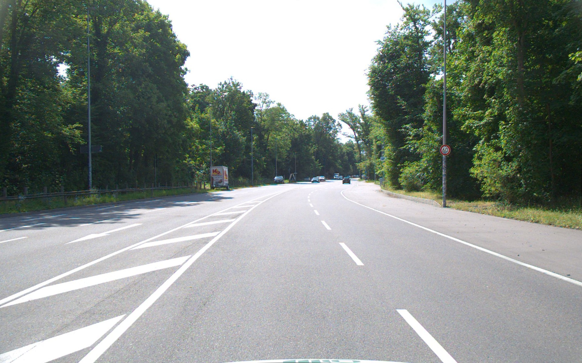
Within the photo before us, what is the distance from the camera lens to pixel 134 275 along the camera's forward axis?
7564 millimetres

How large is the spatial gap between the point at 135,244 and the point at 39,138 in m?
26.7

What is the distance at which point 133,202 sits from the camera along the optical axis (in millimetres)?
28826

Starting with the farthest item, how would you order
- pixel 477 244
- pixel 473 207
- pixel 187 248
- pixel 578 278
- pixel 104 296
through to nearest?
pixel 473 207 → pixel 477 244 → pixel 187 248 → pixel 578 278 → pixel 104 296

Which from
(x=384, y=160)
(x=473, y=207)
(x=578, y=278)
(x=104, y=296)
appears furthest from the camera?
(x=384, y=160)

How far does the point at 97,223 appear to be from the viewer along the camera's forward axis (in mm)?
16074

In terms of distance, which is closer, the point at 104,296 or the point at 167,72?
the point at 104,296

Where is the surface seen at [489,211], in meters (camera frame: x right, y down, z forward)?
(8.99, 1.47, 22.75)

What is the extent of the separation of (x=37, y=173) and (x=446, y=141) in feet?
86.6

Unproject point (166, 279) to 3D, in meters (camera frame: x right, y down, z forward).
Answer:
(-1.95, 1.44, 7.36)

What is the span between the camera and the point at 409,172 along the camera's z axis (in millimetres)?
43221

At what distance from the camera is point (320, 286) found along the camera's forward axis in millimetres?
7050

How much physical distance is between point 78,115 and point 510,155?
94.3ft

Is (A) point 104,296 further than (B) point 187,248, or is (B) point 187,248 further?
(B) point 187,248

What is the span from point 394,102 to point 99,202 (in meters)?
34.4

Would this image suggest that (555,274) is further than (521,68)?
No

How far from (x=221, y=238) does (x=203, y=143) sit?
5168cm

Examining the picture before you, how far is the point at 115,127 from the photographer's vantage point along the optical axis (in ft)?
136

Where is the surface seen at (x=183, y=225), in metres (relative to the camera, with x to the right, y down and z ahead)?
(-3.49, 1.40, 15.18)

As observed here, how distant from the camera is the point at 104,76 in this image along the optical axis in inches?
1495

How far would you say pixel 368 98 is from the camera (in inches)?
2048

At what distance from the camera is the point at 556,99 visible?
2725 cm

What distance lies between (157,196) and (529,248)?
26481mm
